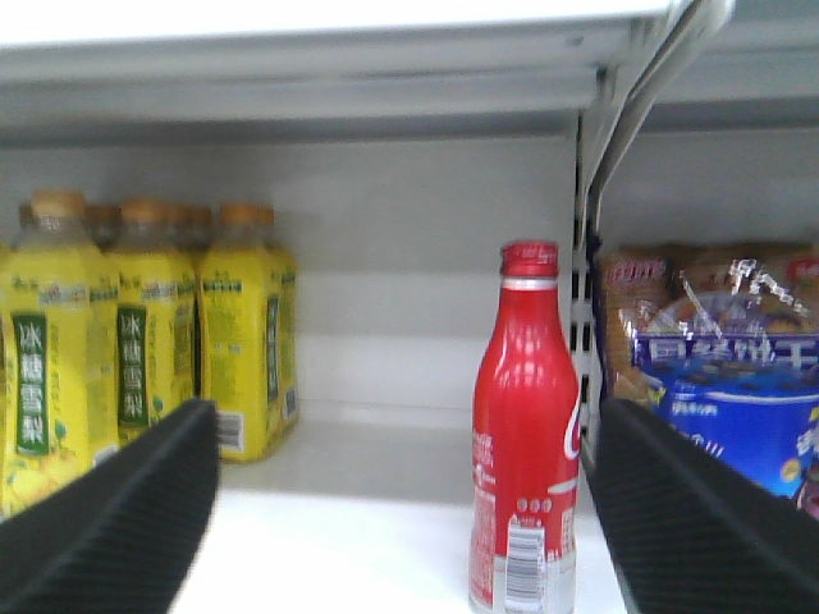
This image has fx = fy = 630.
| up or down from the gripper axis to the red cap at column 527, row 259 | down |
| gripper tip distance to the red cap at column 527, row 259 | 0.192 m |
